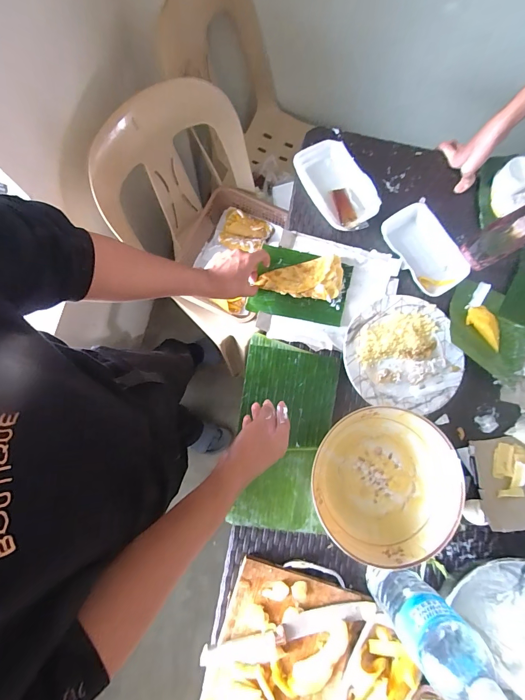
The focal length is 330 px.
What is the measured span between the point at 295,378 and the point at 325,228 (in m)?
0.30

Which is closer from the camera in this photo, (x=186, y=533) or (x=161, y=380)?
(x=186, y=533)

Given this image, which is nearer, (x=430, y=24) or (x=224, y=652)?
(x=224, y=652)

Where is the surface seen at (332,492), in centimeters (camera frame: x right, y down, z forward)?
(11.9, 24.1, 56.3)

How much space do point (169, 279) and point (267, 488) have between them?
38.9cm

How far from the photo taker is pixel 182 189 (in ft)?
2.81

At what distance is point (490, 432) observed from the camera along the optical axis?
606 mm

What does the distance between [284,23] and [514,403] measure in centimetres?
100.6

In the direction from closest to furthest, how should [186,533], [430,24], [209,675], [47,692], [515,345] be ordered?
1. [47,692]
2. [186,533]
3. [209,675]
4. [515,345]
5. [430,24]

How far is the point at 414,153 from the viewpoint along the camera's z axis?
0.69 meters

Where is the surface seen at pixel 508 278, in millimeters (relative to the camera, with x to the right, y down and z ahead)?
(486, -142, 659)

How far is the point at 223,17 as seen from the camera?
78.4 centimetres

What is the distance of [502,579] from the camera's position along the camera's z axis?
1.768ft

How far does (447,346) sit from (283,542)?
458 millimetres

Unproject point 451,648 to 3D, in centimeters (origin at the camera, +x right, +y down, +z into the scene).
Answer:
(22.4, 35.5, 39.6)

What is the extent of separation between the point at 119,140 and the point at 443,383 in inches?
30.45

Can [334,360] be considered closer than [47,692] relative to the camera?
No

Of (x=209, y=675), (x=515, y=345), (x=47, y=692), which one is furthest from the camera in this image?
(x=515, y=345)

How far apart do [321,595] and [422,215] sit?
70.4cm

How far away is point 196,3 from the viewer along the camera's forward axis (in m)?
0.74

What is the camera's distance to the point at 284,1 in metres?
0.76

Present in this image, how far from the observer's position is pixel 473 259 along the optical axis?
644mm

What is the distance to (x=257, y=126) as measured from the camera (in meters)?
1.04
